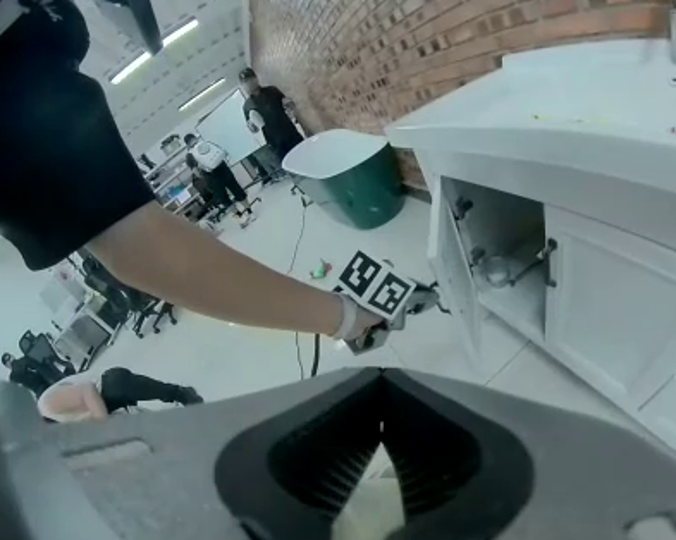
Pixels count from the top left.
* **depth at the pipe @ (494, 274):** 0.715 meters
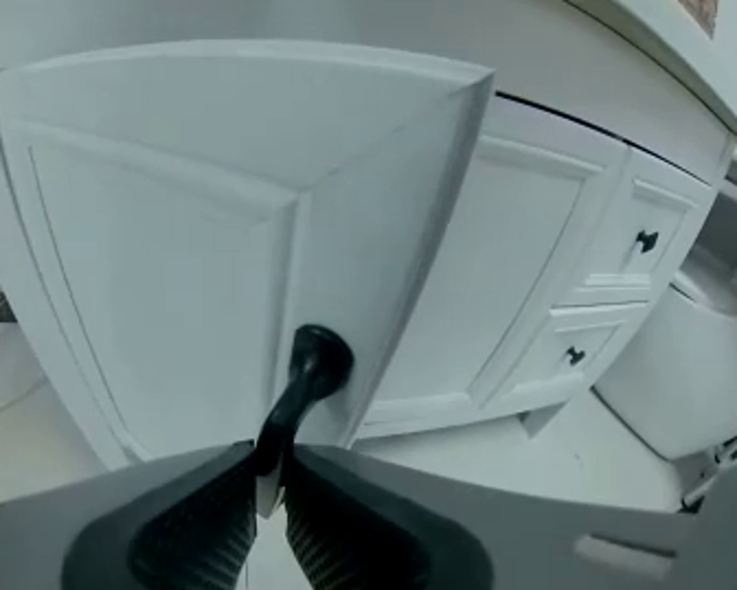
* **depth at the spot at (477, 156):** 0.283 meters
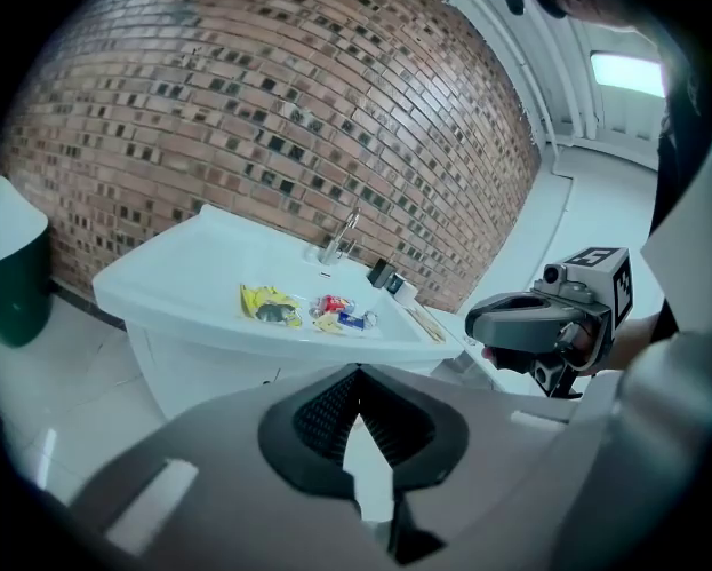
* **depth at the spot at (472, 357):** 0.760 meters
